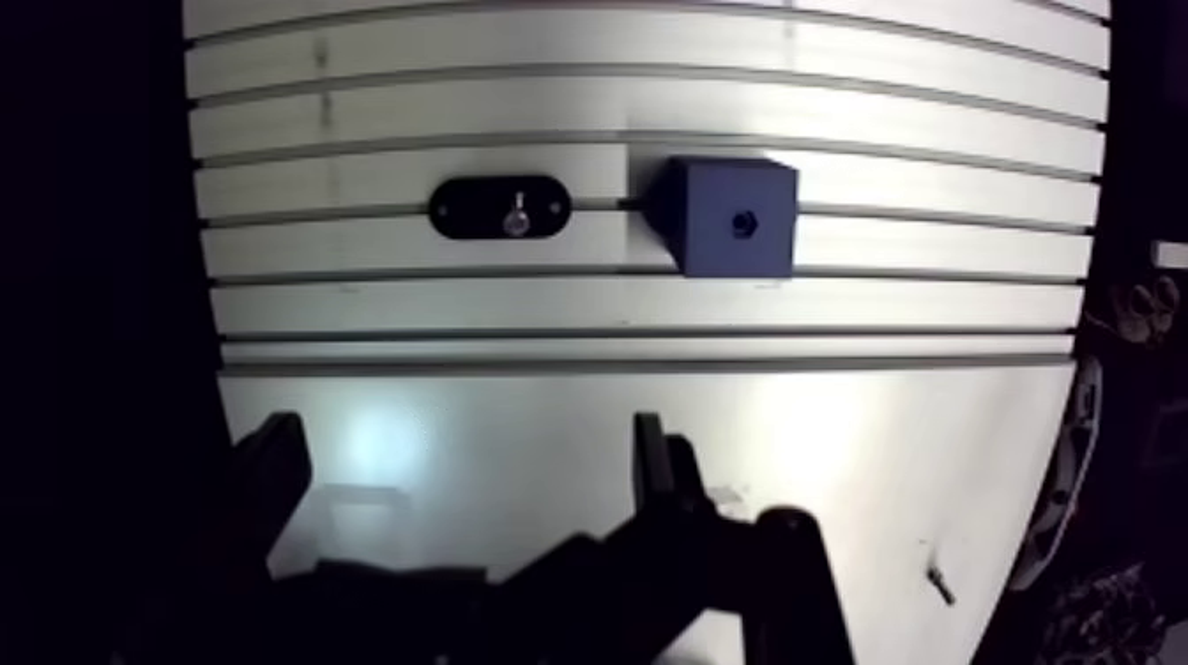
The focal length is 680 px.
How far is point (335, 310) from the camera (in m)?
0.515
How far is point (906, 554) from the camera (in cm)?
60.9
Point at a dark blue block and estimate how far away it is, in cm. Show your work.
Pixel: (720, 202)
Endpoints: (720, 160), (720, 276)
Apparent size = 276 - 160 = 116 px
Actual size ≈ 7.7 cm
Depth = focal length × actual size / apparent size = 680 × 7.7 / 116 = 45.1 cm
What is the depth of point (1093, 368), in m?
0.537
